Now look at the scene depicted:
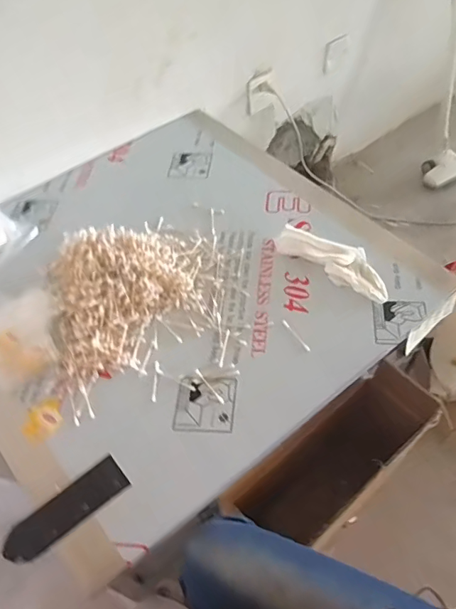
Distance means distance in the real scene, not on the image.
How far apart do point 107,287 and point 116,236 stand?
0.105 meters

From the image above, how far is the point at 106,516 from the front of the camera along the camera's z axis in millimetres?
598

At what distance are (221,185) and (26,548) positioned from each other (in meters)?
0.772

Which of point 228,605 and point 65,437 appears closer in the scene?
point 228,605

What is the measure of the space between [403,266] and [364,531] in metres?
0.577

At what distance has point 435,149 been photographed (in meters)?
1.680

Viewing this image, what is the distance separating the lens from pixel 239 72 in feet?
4.163

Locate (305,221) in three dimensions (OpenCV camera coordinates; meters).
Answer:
(0.153, -0.156, 0.932)

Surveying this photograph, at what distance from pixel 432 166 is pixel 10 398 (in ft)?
5.181

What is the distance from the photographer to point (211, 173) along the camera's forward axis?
1.057 m

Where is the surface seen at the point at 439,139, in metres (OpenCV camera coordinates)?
(0.725, -0.550, 1.659)

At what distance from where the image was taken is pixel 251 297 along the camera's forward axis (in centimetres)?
82.9

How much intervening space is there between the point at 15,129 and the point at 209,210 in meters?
0.499

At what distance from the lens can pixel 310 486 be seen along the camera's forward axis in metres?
0.958

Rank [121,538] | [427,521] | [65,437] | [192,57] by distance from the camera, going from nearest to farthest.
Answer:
1. [121,538]
2. [65,437]
3. [427,521]
4. [192,57]

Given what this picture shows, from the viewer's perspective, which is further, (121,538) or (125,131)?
(125,131)

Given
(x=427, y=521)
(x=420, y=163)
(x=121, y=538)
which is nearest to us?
(x=121, y=538)

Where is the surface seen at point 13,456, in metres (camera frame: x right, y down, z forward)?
(-0.313, 0.224, 0.657)

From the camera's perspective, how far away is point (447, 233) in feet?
4.884

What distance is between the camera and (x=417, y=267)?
0.851 metres

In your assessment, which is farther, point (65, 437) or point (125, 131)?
point (125, 131)

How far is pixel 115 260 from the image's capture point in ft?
2.745

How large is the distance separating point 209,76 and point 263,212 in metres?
0.454
